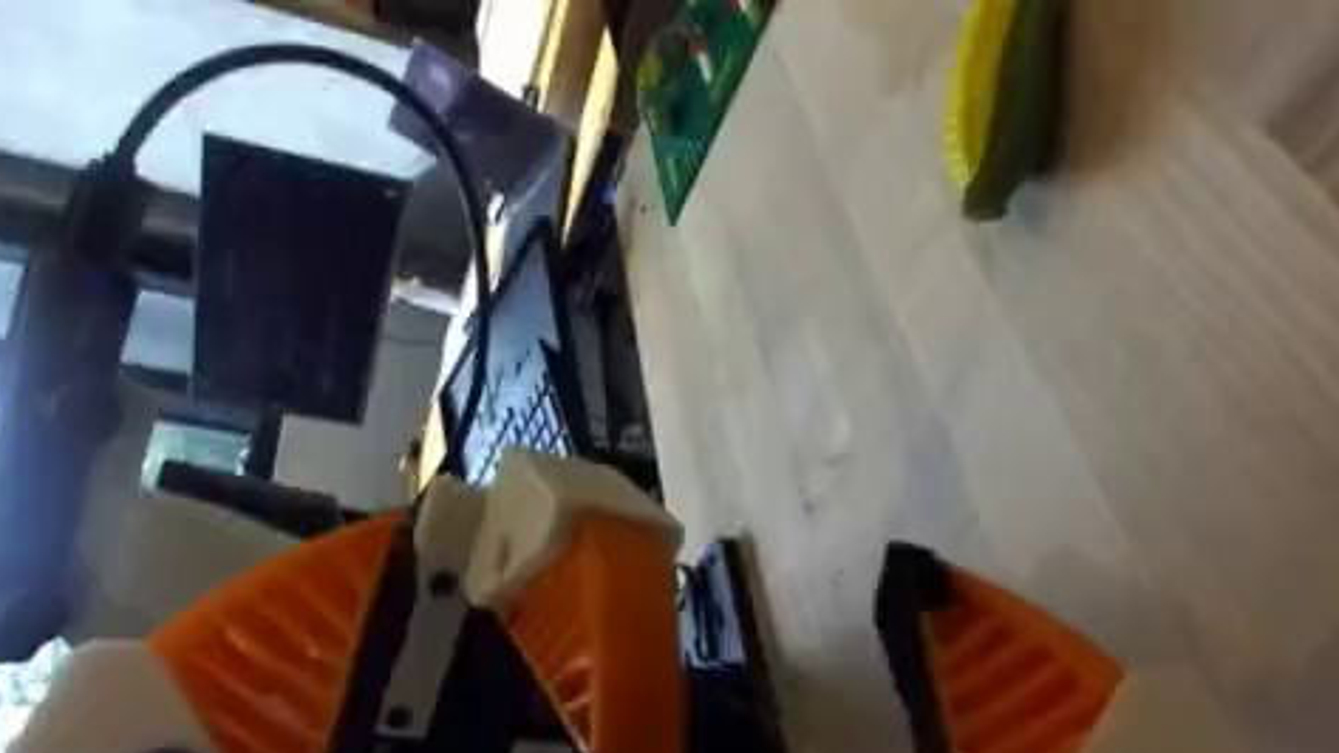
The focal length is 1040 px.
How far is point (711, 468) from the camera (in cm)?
57.4
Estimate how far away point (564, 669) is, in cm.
21.4
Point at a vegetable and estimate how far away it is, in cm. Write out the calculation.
Pixel: (1000, 100)
Edges: (945, 104), (1058, 113)
Span in pixels = sqrt((1058 - 945)**2 + (113 - 104)**2) = 113 px
Physical span ~ 3.7 cm
Depth = focal length * physical span / span in pixels = 1040 * 3.7 / 113 = 34.1 cm
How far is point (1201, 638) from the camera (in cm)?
25.9
